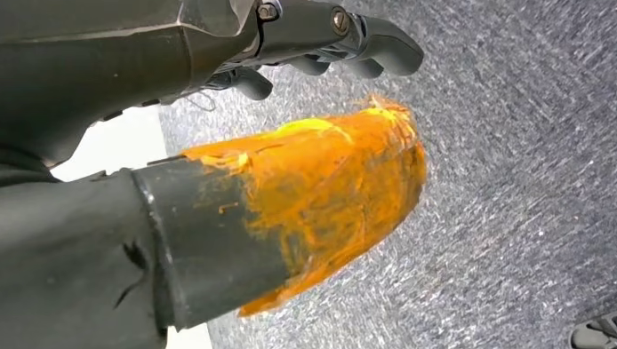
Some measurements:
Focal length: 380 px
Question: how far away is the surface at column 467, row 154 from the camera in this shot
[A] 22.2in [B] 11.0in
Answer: [A]

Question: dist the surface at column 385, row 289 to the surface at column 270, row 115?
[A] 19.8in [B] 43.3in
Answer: [A]

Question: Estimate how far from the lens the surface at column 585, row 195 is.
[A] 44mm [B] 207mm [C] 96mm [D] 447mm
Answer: [D]

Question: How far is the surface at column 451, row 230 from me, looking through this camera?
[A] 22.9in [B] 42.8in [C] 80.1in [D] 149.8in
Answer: [A]

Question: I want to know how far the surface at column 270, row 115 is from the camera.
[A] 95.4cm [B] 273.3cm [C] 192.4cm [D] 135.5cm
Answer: [A]

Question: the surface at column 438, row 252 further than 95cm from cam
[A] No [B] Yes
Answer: [A]

